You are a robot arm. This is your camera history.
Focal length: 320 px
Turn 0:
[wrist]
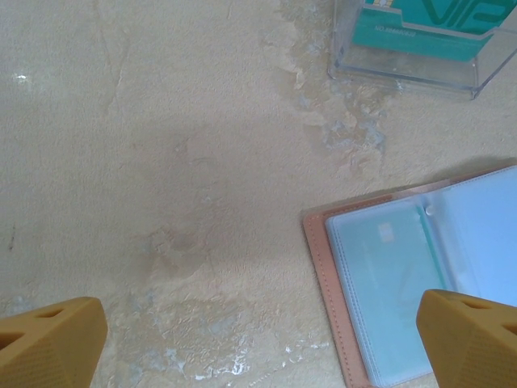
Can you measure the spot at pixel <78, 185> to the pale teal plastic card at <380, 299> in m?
about 0.187m
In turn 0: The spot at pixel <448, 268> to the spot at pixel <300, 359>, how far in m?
about 0.103m
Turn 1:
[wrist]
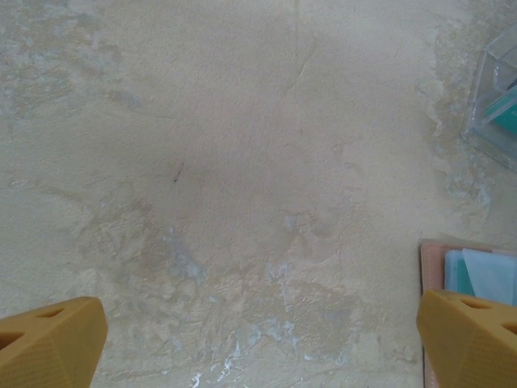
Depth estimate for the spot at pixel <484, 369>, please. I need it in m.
about 0.068m
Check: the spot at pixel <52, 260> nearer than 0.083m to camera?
no
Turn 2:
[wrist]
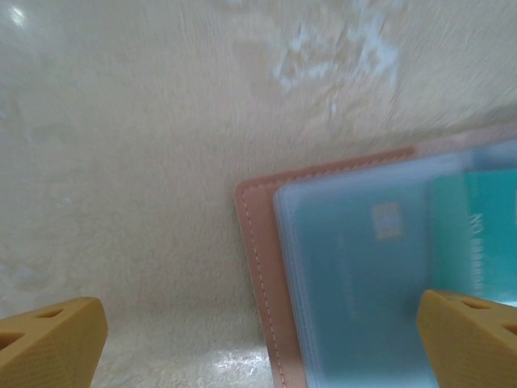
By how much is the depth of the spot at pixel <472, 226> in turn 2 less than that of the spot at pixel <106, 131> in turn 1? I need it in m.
0.076m
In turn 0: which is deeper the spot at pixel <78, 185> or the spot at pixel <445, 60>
the spot at pixel <445, 60>
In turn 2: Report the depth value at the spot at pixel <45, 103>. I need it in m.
about 0.105m
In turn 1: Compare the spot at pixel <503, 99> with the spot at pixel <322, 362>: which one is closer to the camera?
the spot at pixel <322, 362>
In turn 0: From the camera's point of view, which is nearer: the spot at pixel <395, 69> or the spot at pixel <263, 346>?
the spot at pixel <263, 346>
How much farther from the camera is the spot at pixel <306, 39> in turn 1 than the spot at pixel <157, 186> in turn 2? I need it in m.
0.120m
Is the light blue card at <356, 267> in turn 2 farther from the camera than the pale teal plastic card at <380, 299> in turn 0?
no
